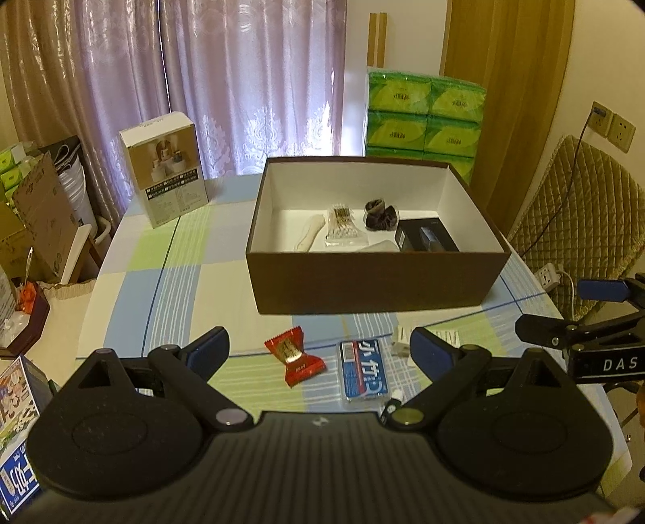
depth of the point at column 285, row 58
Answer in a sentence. Seen from the camera, the point at column 285, row 58 lies at a depth of 116.7 centimetres.
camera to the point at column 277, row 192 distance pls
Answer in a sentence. The depth of the point at column 277, row 192 is 55.3 centimetres.
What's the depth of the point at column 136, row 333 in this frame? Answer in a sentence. In camera coordinates, the point at column 136, row 333 has a depth of 37.5 centimetres.
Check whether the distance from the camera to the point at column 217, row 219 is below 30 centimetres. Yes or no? no
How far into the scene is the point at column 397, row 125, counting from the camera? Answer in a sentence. From the lens, the point at column 397, row 125 is about 58.2 centimetres away.
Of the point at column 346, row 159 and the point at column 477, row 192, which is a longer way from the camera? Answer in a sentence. Looking at the point at column 346, row 159 and the point at column 477, row 192, the one further back is the point at column 477, row 192.
